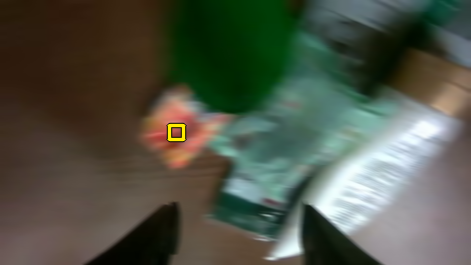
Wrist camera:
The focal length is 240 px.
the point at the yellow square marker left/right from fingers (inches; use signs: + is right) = -1.9
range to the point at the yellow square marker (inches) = 8.1
